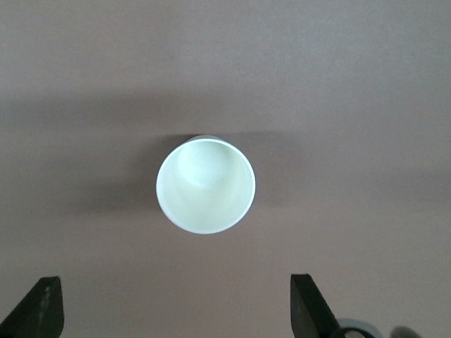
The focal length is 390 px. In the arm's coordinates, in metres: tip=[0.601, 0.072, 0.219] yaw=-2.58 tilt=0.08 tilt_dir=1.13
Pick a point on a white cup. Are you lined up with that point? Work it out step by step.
White cup: at (206, 176)
Going straight down, the gripper lands at: (203, 167)
Offset right in the picture ≈ 0.003 m
Offset up in the picture ≈ -0.009 m
Picture right, in the arm's axes = (cos(yaw), sin(yaw)) = (cos(-2.58), sin(-2.58)) = (-0.846, -0.533)
Picture up, in the arm's axes = (-sin(yaw), cos(yaw)) = (0.533, -0.846)
Move = offset right * picture right + offset up * picture up = 0.003 * (-0.846, -0.533) + (-0.009) * (0.533, -0.846) = (-0.007, 0.006) m
Target = tip + move = (0.601, 0.072) + (-0.007, 0.006) = (0.594, 0.078) m
Length of the move = sqrt((-0.007)^2 + 0.006^2) = 0.009 m
Lined up (within 0.02 m)? 0.009 < 0.02, so yes
